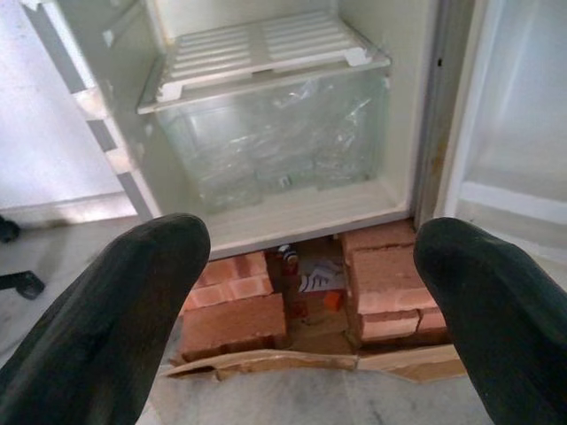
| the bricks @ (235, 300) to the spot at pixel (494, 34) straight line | 59 centimetres. |
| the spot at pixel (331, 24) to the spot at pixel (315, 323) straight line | 54 centimetres. |
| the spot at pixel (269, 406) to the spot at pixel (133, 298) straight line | 65 centimetres. |
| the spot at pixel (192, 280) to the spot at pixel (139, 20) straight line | 62 centimetres. |
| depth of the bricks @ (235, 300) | 72 centimetres. |
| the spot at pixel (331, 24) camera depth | 57 centimetres. |
